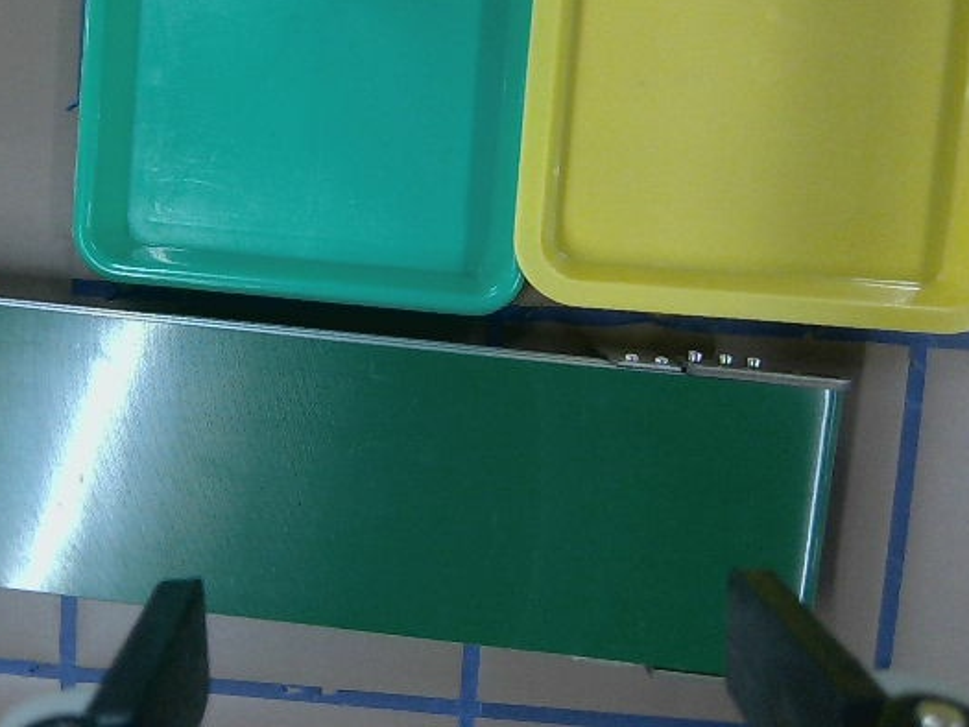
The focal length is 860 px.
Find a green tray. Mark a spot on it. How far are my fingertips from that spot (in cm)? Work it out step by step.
Where the fingertips would meet: pixel (460, 593), depth ≈ 16.0 cm
Green tray: pixel (309, 8), depth ≈ 48.2 cm
Ahead = object depth - fingertip depth = 48.2 - 16.0 = 32.2 cm
Right of the fingertips ≈ -6.1 cm
Down from the fingertips ≈ -21.3 cm
Total distance = √(ahead² + right² + down²) = √(32.2² + (-6.1)² + (-21.3)²) = 39.1 cm
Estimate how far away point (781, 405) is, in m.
0.415
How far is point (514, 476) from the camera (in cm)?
42.6
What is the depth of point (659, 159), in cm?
47.7
